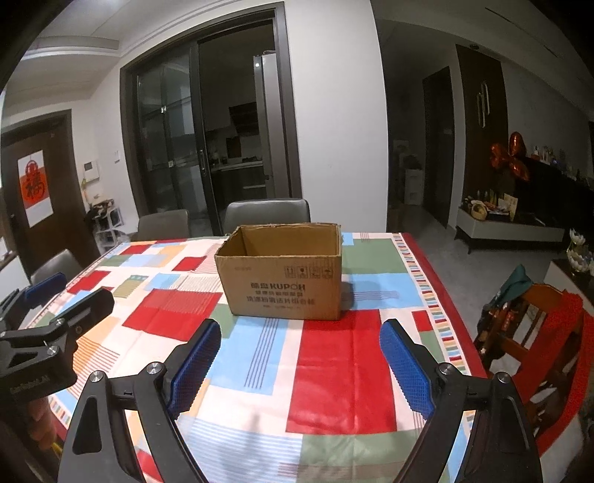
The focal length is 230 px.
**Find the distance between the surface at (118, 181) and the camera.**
160.9 centimeters

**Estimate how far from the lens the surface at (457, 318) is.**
39.2 centimeters

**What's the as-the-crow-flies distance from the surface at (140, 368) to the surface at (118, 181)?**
214.0 centimeters

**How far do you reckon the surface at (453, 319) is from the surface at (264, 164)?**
168.8 centimeters

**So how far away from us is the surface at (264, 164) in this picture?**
170.8 centimeters

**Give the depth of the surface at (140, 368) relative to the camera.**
33.9 centimeters

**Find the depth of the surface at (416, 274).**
55.4 centimeters

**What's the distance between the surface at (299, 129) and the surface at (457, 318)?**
137.5 centimeters

